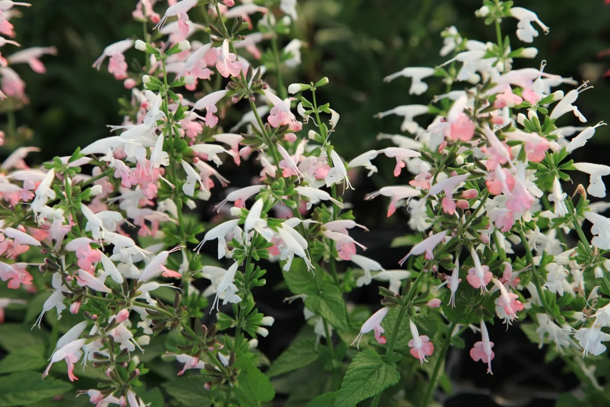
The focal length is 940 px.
Would you mind estimating how wide the pink flower at column 483, row 348 is in m? Return JSON. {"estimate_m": 0.010}
Quick check: width of the pink-tipped white flower at column 394, row 195 in m? Return JSON. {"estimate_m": 0.011}
Before I go further, how long is the pink-tipped white flower at column 394, row 195 in m? Return JSON. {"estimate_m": 0.025}
Give an estimate of the overall length of the pink flower at column 483, row 348. (Unit: m) Return JSON. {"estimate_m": 0.024}
